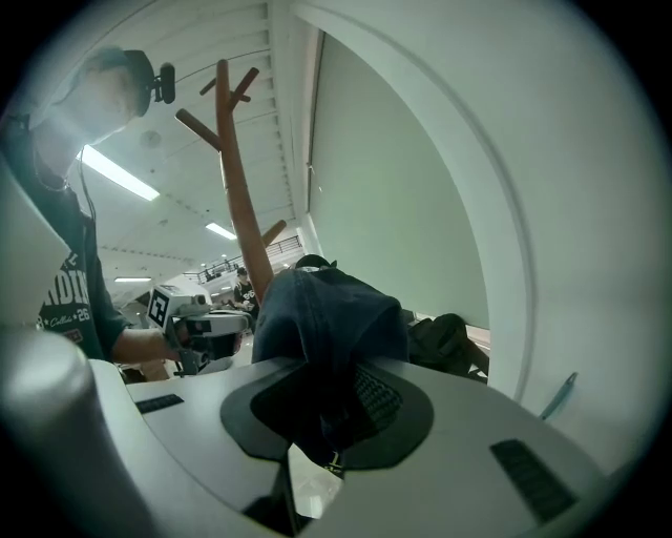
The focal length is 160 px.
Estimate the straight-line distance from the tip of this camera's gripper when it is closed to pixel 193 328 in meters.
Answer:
0.237

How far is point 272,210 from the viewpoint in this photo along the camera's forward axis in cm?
319.7

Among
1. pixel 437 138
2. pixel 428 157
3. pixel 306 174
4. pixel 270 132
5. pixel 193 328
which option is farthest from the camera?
pixel 306 174

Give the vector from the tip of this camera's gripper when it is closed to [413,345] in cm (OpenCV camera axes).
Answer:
(32.9, 26.6, 47.2)

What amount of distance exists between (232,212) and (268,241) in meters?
0.066

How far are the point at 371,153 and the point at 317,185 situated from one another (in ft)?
4.155

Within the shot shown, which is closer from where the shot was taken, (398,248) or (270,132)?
(398,248)

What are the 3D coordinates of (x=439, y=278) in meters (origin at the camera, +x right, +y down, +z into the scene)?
(0.509, 0.054, 0.692)

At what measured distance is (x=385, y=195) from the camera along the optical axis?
82.9 centimetres

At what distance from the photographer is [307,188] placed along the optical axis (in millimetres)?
2346

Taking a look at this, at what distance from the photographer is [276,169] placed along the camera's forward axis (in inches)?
83.05

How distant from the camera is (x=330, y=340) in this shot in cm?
8.9

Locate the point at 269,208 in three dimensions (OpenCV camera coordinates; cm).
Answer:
(-138.5, -124.9, 308.1)

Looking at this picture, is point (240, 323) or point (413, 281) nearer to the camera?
point (240, 323)

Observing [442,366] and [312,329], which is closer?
[312,329]

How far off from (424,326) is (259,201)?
3141 millimetres

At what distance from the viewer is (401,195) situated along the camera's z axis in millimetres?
720

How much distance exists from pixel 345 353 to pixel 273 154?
8.124 feet

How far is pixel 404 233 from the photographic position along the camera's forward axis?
0.818m

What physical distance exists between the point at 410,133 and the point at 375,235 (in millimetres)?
699

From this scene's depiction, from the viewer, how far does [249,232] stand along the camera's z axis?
0.604 feet

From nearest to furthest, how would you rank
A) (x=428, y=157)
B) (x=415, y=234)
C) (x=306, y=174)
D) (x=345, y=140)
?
1. (x=428, y=157)
2. (x=415, y=234)
3. (x=345, y=140)
4. (x=306, y=174)

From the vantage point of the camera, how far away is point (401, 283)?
102.6cm

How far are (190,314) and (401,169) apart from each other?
0.886 meters

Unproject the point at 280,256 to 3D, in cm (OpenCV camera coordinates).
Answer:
(-185.7, -37.6, 524.5)

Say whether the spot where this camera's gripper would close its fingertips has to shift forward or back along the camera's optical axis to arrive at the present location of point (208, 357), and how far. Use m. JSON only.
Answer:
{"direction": "forward", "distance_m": 0.111}

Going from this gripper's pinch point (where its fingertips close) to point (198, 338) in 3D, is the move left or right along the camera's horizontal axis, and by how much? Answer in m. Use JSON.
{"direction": "left", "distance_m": 0.224}
